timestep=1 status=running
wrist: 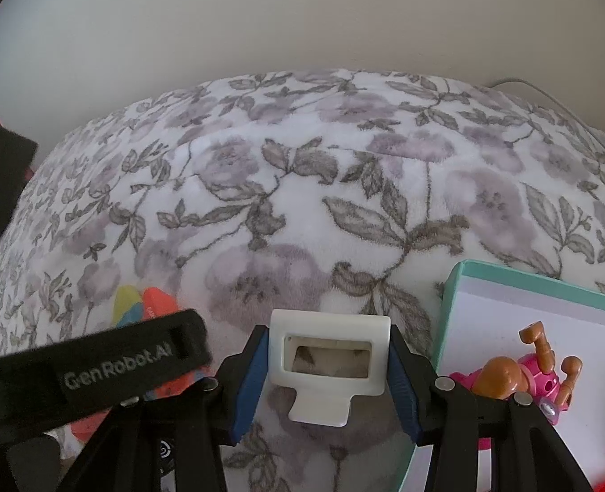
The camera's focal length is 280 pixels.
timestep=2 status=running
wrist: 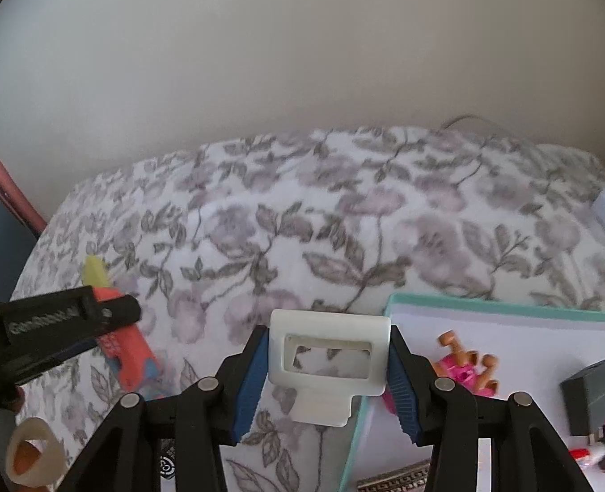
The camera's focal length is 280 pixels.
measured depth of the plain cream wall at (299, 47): 31.8 cm
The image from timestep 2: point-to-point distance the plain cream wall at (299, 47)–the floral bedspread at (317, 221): 26.4 cm
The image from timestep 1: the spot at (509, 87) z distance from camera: 24.2 cm
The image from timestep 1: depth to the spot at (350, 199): 18.0 cm
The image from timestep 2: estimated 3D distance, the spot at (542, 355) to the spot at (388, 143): 30.1 cm
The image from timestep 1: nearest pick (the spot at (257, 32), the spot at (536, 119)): The spot at (536, 119)
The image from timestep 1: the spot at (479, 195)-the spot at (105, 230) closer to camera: The spot at (479, 195)
